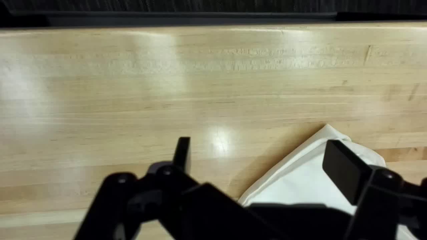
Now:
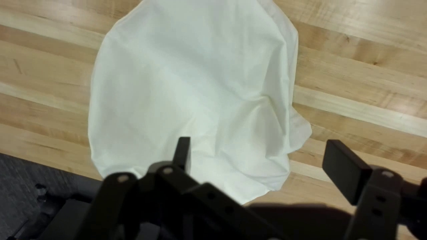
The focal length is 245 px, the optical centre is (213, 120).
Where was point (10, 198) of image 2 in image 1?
out of view
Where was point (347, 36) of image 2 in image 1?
[415, 148]
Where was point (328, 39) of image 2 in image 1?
[401, 153]
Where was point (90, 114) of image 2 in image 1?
out of view
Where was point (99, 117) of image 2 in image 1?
out of view
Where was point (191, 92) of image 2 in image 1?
hidden
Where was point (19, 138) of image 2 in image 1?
out of view
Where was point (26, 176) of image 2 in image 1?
out of view
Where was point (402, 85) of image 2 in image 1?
out of view
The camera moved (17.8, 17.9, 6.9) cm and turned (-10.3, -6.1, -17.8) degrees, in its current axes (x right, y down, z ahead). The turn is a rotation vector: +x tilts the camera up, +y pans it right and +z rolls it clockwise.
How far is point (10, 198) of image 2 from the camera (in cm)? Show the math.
In image 1: out of view, so can't triangulate
Depth: about 244.2 cm
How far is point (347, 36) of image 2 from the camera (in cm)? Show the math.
In image 1: (415, 148)
Lens distortion: small
Corrected for the turn = (415, 148) rotated by (10.3, 6.1, 17.8) degrees = (443, 174)
Shift in y = 174 - 36 = 138 px
Pixels from centre = 174 - 120 = 54 px
Depth = (focal length * move down - pixels from centre * move ahead) / shift = (245 * 17.9 - 54 * 6.9) / 138 = (4385.5 - 372.6) / 138 = 4012.9 / 138 = 29.1 cm
